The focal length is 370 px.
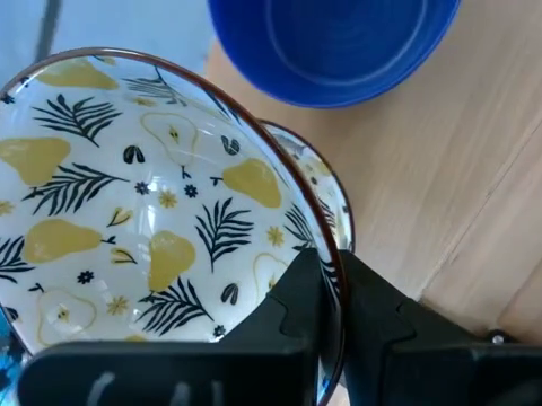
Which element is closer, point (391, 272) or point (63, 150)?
point (63, 150)

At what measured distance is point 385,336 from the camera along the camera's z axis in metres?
0.060

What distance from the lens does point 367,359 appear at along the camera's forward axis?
6.9 centimetres

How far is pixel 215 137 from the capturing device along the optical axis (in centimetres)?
13.4

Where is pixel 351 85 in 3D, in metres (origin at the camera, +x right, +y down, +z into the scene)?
(0.046, -0.067, 0.206)

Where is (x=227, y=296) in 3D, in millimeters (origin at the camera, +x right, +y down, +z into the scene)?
(-18, 38, 152)

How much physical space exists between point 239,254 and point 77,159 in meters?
0.073

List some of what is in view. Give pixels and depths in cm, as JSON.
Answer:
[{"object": "white mini bowl", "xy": [139, 192], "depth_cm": 15.7}]

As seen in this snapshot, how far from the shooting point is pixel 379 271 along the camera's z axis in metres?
0.235

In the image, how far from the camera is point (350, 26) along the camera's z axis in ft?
0.679

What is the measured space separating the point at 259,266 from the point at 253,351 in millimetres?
111

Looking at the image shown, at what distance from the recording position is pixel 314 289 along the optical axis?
77 millimetres

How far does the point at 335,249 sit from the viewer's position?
8.5 cm

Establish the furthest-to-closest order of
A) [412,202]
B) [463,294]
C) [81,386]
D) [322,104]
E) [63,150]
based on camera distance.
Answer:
1. [463,294]
2. [412,202]
3. [322,104]
4. [63,150]
5. [81,386]

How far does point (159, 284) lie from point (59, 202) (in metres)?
0.052

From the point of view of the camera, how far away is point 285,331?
60mm

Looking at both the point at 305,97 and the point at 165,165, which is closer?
the point at 165,165

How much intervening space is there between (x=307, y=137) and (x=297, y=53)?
5.1 centimetres
